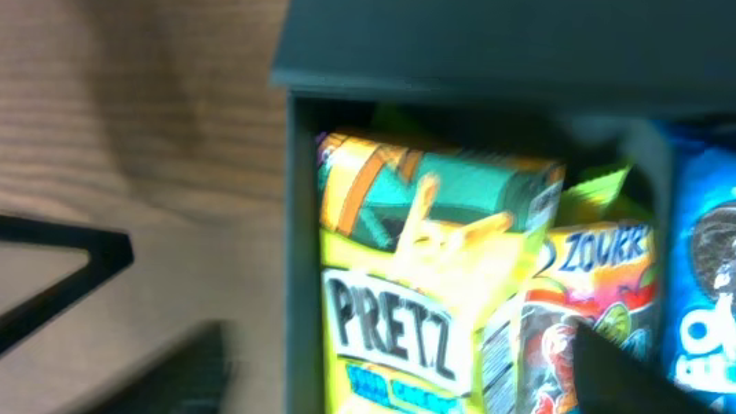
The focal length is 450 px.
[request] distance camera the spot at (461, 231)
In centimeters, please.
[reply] 14.2 cm.
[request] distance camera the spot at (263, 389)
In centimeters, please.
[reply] 26.6 cm.
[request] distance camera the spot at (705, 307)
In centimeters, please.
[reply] 15.0 cm.
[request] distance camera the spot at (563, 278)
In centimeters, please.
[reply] 15.7 cm.
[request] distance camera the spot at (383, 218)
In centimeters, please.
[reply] 15.1 cm.
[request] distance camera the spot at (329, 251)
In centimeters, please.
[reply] 16.1 cm.
